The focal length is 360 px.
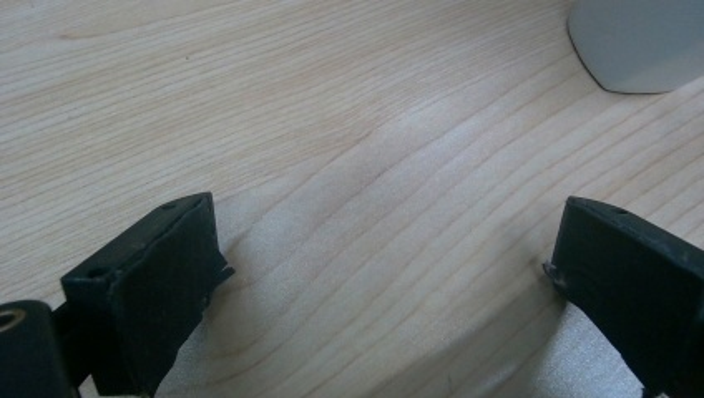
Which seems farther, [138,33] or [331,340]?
[138,33]

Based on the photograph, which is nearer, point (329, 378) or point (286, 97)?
point (329, 378)

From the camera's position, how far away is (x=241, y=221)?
0.101m

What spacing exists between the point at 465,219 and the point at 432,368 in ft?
0.133

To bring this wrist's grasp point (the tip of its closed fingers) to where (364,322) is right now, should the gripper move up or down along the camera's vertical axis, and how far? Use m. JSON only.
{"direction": "down", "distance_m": 0.025}

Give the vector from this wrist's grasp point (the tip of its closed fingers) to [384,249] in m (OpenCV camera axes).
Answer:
(-0.001, 0.007, -0.014)

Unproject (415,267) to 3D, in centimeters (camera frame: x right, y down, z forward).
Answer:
(1.7, 1.9, 9.6)

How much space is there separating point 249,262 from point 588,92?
12.4 cm

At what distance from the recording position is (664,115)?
11.8cm

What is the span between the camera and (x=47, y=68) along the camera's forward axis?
12.4 cm

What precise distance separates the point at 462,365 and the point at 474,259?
0.027 meters

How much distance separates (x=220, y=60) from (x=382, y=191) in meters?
0.076

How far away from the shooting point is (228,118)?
4.56 inches

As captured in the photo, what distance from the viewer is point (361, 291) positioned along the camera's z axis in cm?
9.3

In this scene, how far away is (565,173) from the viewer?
109 mm

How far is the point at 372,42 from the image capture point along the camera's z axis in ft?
0.430

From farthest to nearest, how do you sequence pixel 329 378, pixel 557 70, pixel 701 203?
pixel 557 70 > pixel 701 203 > pixel 329 378

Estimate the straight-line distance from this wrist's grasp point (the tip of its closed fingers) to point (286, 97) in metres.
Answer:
0.052

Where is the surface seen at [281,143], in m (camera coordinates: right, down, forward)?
(-0.021, -0.017, 0.112)

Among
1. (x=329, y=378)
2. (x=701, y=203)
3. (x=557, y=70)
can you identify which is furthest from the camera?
(x=557, y=70)

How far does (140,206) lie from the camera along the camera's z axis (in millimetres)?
102

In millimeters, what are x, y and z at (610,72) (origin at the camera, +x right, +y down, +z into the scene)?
(88, -43, 121)

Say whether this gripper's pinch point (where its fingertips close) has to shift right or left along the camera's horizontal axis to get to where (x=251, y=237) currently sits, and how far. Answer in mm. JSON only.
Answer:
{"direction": "left", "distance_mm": 38}

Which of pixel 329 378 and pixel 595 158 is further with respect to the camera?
pixel 595 158

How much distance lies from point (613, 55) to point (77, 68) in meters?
0.184

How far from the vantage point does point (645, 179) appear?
0.108m

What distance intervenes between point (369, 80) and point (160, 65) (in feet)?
0.242
